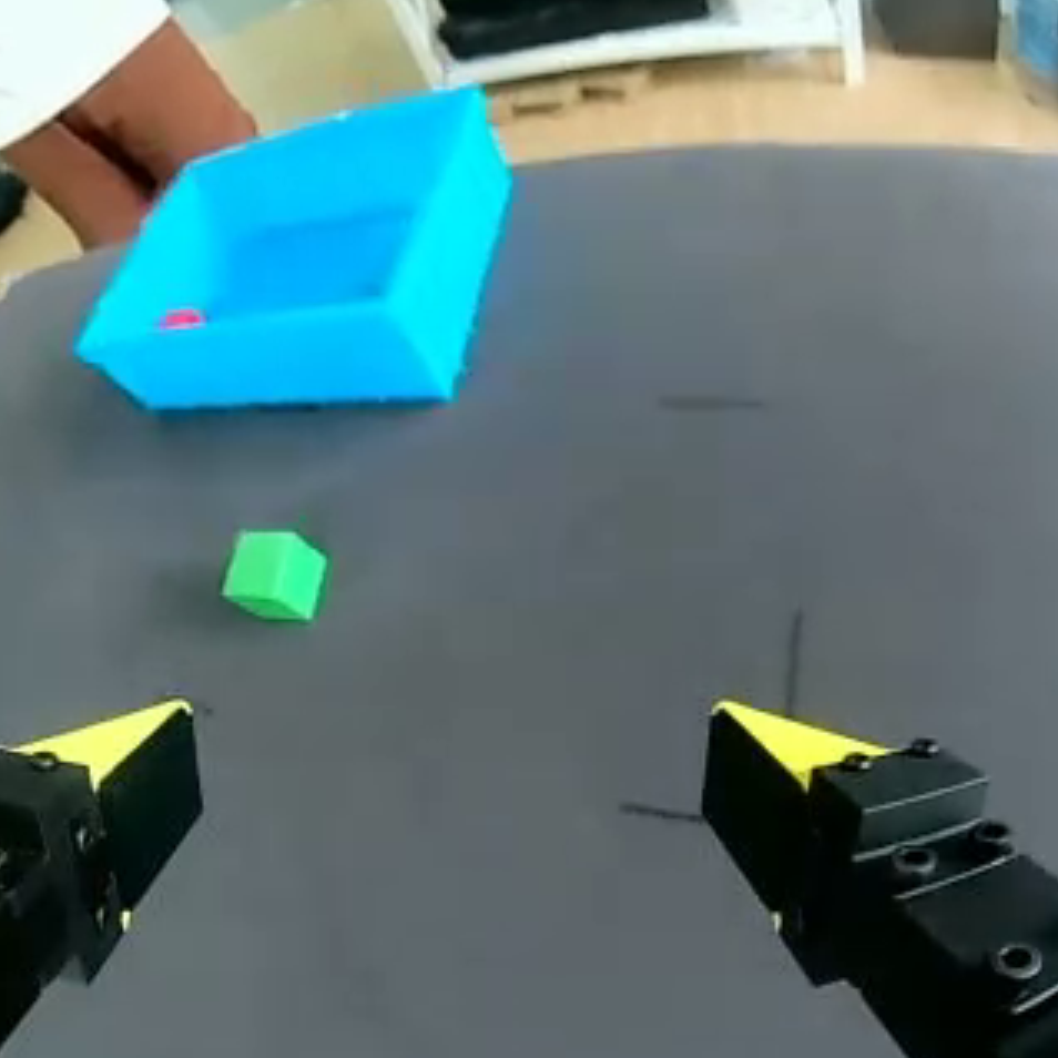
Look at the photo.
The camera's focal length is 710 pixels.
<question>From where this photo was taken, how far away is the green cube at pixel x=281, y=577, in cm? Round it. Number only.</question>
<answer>28</answer>
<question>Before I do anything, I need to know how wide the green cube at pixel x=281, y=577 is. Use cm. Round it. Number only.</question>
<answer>4</answer>
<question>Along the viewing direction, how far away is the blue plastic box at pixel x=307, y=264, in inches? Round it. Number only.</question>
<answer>17</answer>
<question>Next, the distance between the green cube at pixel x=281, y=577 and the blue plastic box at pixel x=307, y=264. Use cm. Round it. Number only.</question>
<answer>23</answer>
